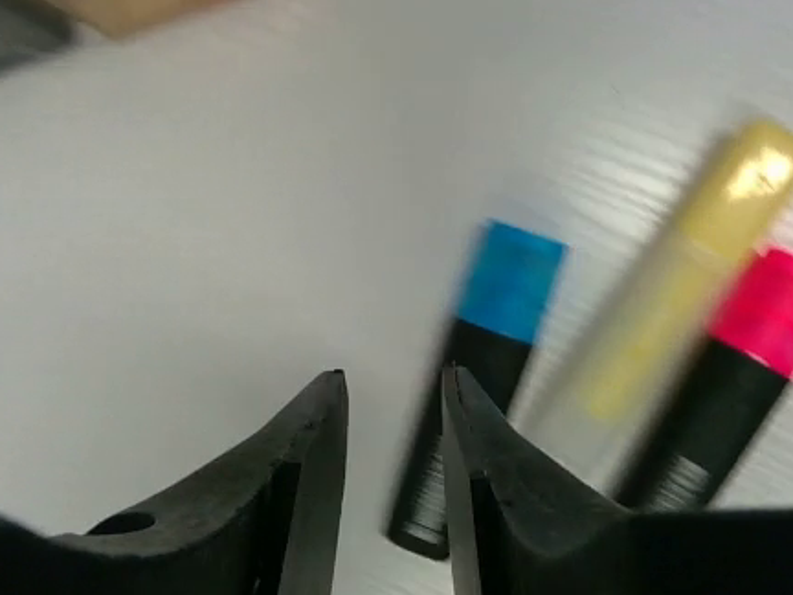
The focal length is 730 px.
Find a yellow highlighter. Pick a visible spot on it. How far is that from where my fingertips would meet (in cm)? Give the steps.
Where the fingertips would meet: at (393, 386), depth ~ 14.9 cm
Yellow highlighter: at (672, 296), depth ~ 21.5 cm
Forward = object depth - fingertip depth = 21.5 - 14.9 = 6.6 cm
Right of the fingertips ~ 8.0 cm
Down from the fingertips ~ -1.8 cm
Distance = sqrt(forward**2 + right**2 + down**2) = sqrt(6.6**2 + 8.0**2 + (-1.8)**2) = 10.5 cm
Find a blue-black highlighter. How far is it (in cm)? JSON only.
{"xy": [496, 346], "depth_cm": 21.9}
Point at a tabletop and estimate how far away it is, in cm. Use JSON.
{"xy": [101, 213], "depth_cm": 24.9}
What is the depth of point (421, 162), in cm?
23.8
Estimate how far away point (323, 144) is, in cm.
24.2
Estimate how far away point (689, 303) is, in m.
0.215
